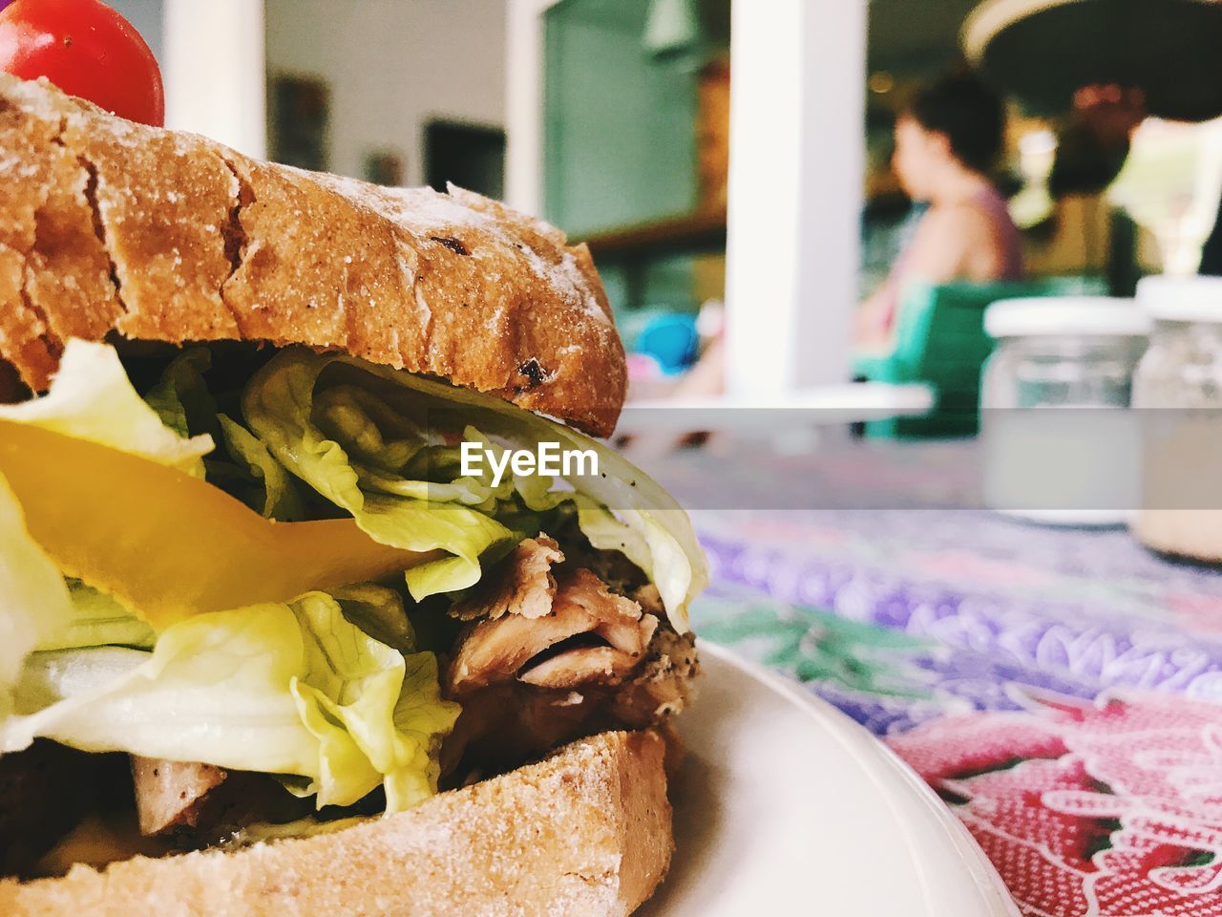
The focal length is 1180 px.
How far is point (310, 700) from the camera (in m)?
0.265
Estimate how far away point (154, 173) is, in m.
0.261
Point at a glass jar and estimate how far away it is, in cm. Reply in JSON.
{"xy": [1061, 437], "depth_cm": 53.1}
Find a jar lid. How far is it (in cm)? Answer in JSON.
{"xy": [1065, 317], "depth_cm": 53.2}
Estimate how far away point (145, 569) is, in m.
0.260
